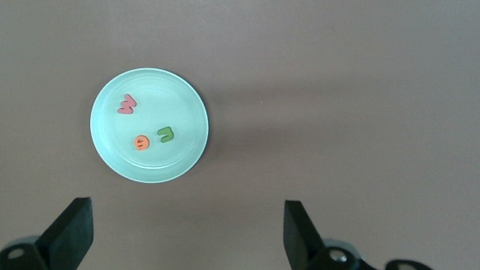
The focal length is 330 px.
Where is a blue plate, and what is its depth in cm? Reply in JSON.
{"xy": [149, 121], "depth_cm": 56.5}
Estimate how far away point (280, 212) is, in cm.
58.5
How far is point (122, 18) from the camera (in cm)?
54.2
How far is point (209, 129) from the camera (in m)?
0.566
